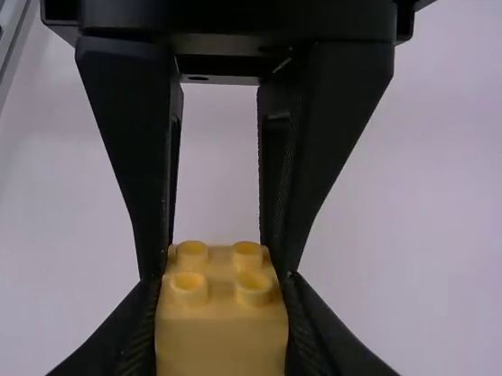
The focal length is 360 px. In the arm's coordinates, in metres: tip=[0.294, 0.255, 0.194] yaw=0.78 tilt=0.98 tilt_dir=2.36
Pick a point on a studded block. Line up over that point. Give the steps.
Studded block: at (221, 340)
Where the gripper would land: (220, 293)
Offset right in the image ≈ 0.000 m
Offset up in the image ≈ -0.011 m
Image right, in the arm's axes = (cos(yaw), sin(yaw)) = (cos(0.78), sin(0.78)) = (0.711, 0.703)
Image up, in the arm's axes = (-sin(yaw), cos(yaw)) = (-0.703, 0.711)
Move = offset right × image right + offset up × image up = 0.000 × (0.711, 0.703) + (-0.011) × (-0.703, 0.711) = (0.008, -0.008) m
Target = tip + move = (0.294, 0.255) + (0.008, -0.008) = (0.302, 0.247) m
Distance to move = √(0.008² + (-0.008)²) = 0.011 m
Already lined up (within 0.02 m)? 0.011 < 0.02, so yes
